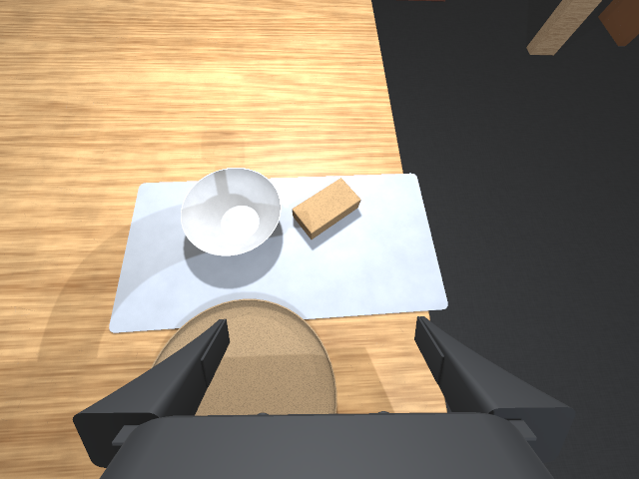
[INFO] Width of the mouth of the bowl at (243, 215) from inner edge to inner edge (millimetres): 143
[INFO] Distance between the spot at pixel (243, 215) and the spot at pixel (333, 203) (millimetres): 153
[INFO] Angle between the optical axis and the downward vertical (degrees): 21
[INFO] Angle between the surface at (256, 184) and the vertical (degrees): 38
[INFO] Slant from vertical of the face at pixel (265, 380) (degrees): 90
